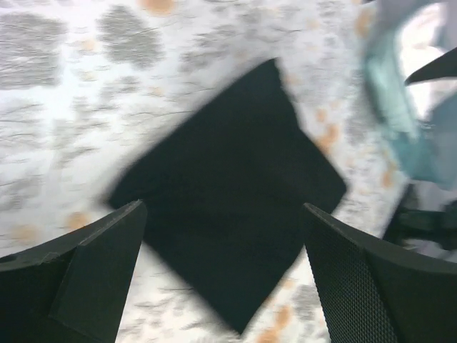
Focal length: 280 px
(1) How big is the gap between the gripper tips and the black cloth located at (224, 186) (cm)?
Solution: 16.9 cm.
